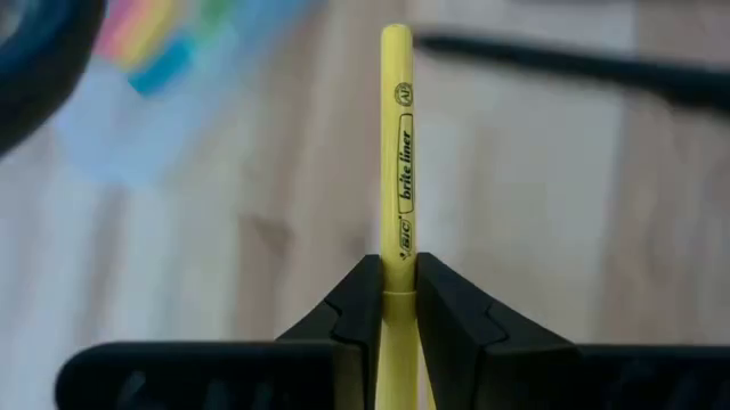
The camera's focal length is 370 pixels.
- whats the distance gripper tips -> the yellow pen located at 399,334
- Around 0.019 m
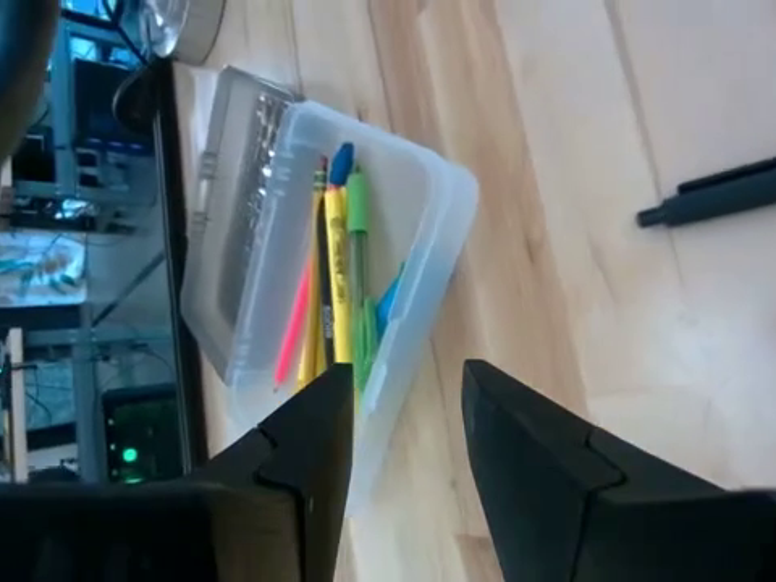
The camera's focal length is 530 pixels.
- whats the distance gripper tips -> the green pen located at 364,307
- Around 0.164 m
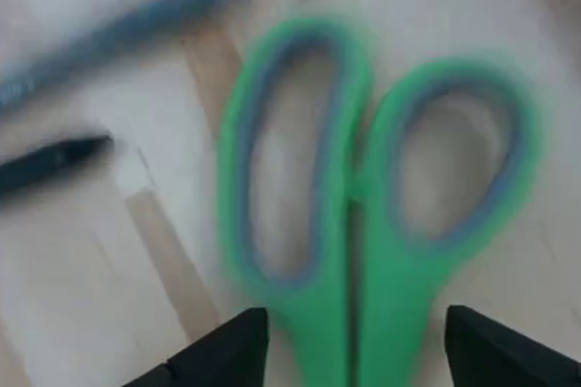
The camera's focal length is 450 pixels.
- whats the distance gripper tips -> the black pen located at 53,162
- Around 0.080 m
